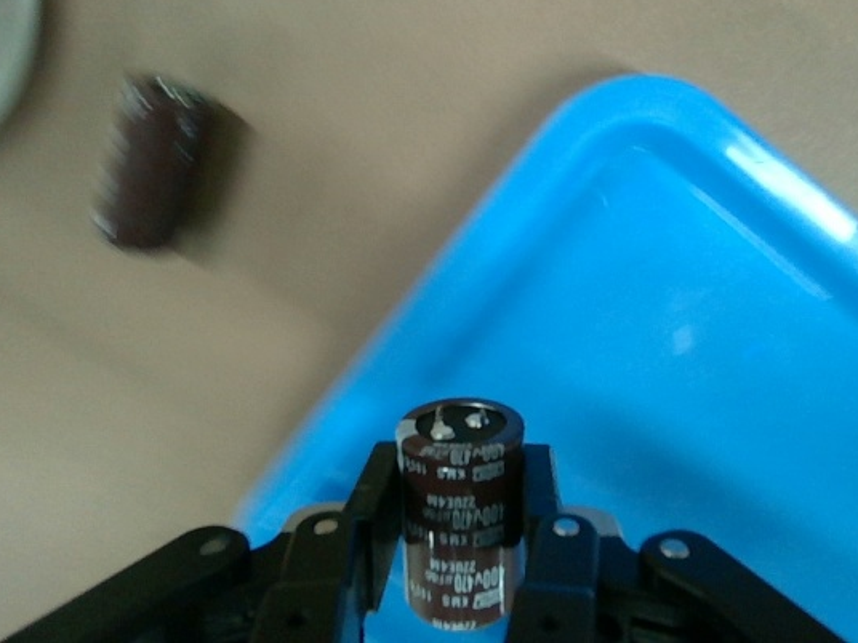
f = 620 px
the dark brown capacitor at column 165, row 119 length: 0.06 m
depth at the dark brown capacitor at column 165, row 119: 0.21 m
